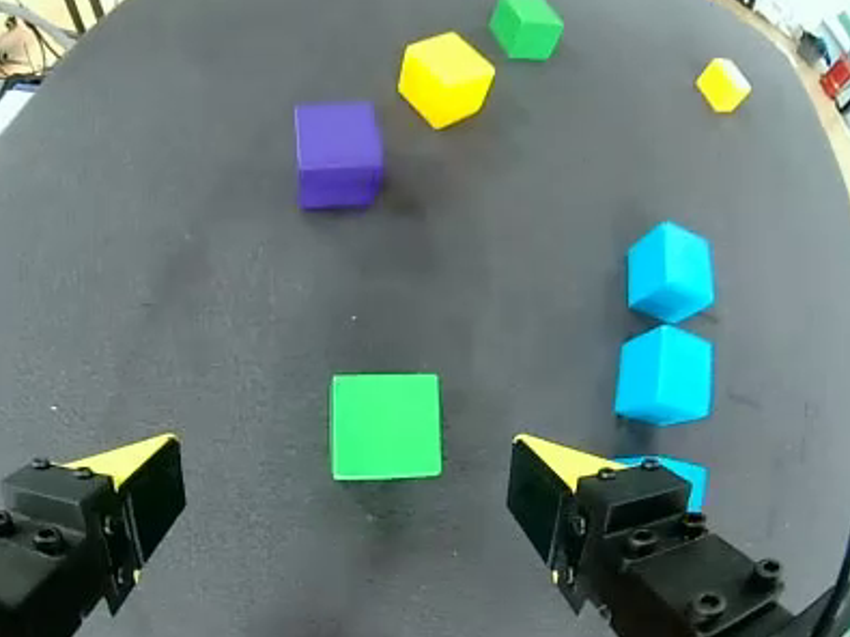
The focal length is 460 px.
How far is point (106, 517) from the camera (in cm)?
6.4
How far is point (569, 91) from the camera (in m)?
0.224
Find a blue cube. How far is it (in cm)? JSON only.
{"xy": [672, 287], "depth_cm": 15.2}
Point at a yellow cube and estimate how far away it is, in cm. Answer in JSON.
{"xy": [446, 78], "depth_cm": 17.7}
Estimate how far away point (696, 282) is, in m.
0.151
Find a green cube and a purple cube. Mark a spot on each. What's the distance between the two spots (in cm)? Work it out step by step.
Green cube: pixel (384, 416), depth ≈ 12.0 cm
Purple cube: pixel (336, 132), depth ≈ 15.6 cm
Gap in the image plane ≈ 9.1 cm
Depth gap = 15.6 - 12.0 = 3.6 cm
Distance = sqrt(gap in the image plane^2 + depth gap^2) = sqrt(9.1^2 + 3.6^2) = 9.8 cm
